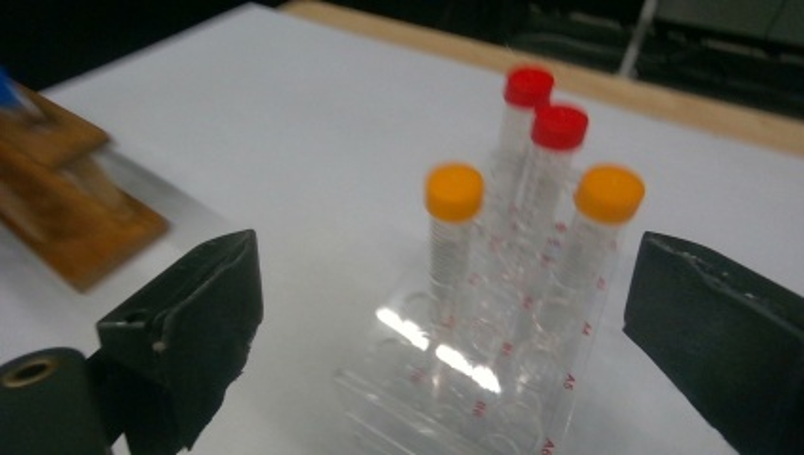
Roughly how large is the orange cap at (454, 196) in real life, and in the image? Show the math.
Actual size ≈ 2.1 cm
Endpoints: (454, 163), (454, 220)
Size in pixels = 220 - 163 = 57 px
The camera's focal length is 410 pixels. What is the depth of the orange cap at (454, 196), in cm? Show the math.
Distance from the camera = focal length × actual size / size in pixels = 410 × 2.1 / 57 = 15.1 cm
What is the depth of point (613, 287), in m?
0.26
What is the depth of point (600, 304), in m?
0.17
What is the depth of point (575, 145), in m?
0.16
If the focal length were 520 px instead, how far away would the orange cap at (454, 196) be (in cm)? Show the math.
Distance from the camera = focal length × actual size / size in pixels = 520 × 2.1 / 57 = 19.2 cm
